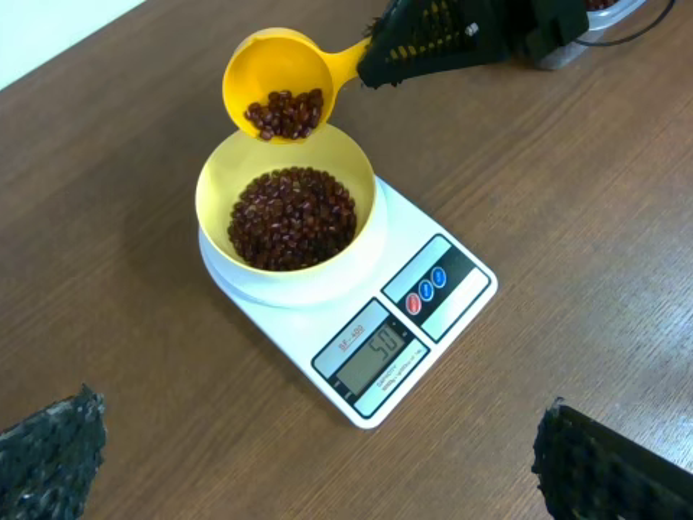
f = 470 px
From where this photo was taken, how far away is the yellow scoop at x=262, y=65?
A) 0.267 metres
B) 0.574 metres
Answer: A
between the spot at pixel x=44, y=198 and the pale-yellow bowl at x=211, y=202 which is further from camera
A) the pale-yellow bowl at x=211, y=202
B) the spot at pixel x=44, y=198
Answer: B
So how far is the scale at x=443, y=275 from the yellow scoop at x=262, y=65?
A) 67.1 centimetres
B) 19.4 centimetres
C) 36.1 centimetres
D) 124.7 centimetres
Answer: B
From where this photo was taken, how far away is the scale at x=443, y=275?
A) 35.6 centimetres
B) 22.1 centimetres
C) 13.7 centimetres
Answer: A
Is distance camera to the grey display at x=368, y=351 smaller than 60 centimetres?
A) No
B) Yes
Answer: B
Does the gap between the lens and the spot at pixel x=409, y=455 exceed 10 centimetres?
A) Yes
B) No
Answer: A
